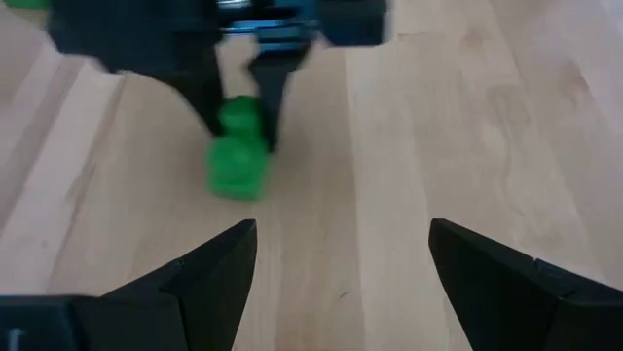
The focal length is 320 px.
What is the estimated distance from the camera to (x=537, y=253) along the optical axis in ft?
0.606

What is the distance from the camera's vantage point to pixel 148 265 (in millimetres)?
190

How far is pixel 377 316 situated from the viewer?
172mm

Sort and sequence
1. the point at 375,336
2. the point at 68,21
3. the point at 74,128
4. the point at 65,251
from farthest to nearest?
the point at 74,128 → the point at 65,251 → the point at 375,336 → the point at 68,21

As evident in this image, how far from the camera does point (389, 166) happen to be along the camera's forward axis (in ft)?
0.710

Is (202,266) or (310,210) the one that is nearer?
(202,266)

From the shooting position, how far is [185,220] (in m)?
0.203

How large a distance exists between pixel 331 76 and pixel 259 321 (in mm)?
188

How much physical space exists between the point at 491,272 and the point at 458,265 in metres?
0.013

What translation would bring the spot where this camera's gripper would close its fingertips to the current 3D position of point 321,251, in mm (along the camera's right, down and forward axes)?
(-5, 26, 81)

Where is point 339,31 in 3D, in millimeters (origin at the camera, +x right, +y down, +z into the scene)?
(12, -66, 142)

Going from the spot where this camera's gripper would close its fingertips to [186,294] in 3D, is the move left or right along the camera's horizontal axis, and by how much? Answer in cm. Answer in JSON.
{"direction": "left", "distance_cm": 3.5}

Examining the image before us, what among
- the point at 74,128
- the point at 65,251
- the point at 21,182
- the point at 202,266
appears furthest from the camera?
the point at 74,128

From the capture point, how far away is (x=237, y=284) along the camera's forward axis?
0.086m

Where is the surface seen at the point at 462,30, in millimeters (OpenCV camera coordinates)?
(134, -131, 278)

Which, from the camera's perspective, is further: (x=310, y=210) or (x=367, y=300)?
(x=310, y=210)

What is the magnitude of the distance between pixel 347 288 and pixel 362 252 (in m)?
0.023

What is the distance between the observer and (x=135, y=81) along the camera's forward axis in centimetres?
26.4

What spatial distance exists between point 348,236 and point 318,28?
118 millimetres

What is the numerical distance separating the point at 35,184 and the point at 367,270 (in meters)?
0.236

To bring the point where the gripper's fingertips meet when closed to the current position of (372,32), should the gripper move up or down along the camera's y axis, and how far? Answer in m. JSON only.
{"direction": "up", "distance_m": 0.083}

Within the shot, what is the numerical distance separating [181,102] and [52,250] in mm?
133

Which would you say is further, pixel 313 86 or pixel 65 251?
pixel 313 86

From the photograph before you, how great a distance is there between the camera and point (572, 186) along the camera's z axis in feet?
0.668

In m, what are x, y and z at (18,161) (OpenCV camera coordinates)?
(-0.218, -0.012, 0.230)

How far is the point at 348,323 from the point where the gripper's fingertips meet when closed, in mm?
87

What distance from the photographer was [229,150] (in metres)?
0.193
